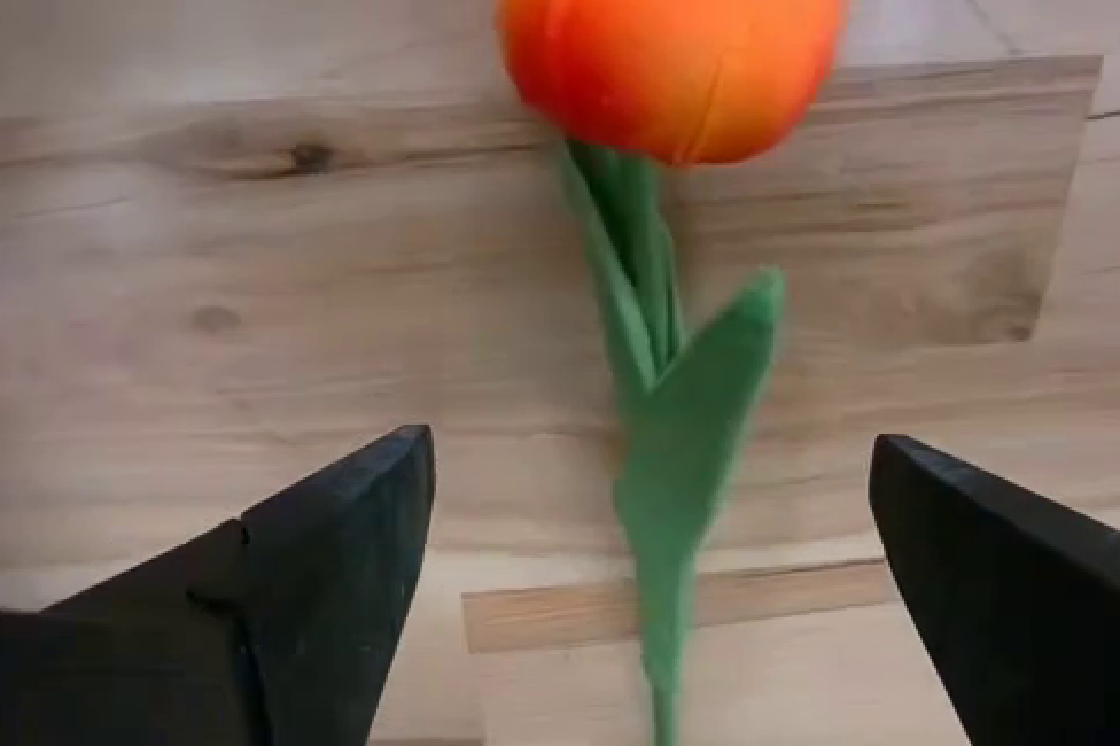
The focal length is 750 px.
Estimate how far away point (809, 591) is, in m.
0.142
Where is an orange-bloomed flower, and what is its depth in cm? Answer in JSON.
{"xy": [669, 14], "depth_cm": 6.2}
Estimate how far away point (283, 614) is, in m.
0.065
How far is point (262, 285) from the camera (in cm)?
10.3
